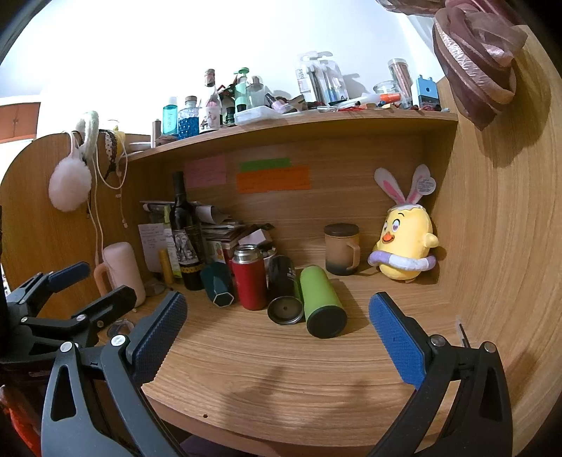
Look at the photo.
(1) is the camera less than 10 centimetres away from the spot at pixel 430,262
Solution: no
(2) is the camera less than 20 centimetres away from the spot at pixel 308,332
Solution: no
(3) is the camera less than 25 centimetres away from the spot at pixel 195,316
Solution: no
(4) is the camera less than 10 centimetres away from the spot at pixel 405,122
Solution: no
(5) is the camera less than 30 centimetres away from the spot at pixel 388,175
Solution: no
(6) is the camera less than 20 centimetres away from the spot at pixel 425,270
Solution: no
